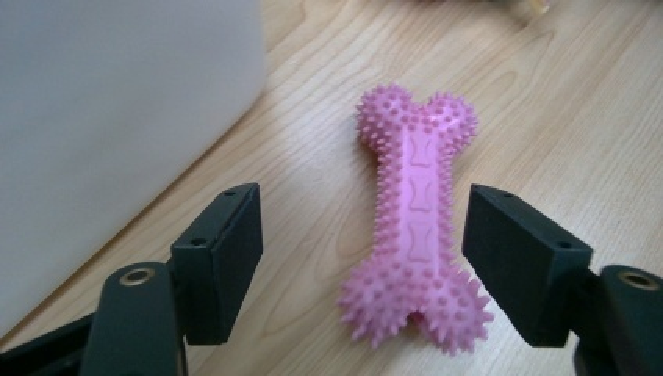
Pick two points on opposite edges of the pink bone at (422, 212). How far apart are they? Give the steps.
True size ≈ 10.3 cm
Endpoints: (415, 323), (430, 97)
Apparent size = √((430 − 415)² + (323 − 97)²) = 226 px
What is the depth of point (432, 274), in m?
0.126
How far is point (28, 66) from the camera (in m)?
0.077
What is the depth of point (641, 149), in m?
0.186
